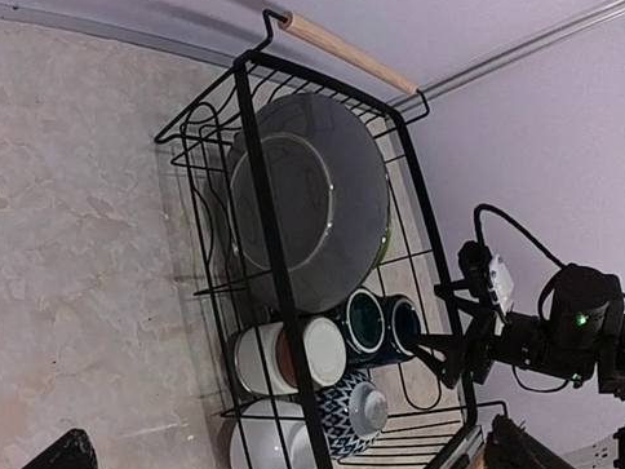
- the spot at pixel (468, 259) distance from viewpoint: 44.0 centimetres.
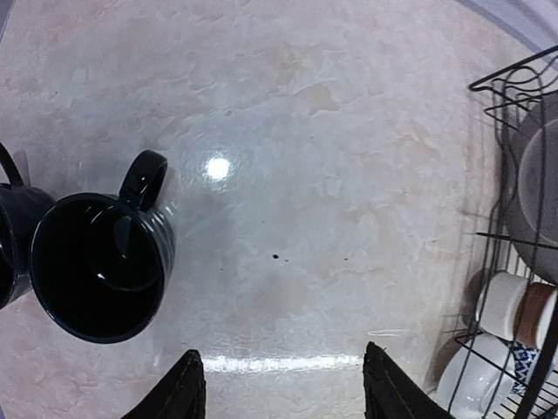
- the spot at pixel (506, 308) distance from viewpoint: 24.3 centimetres.
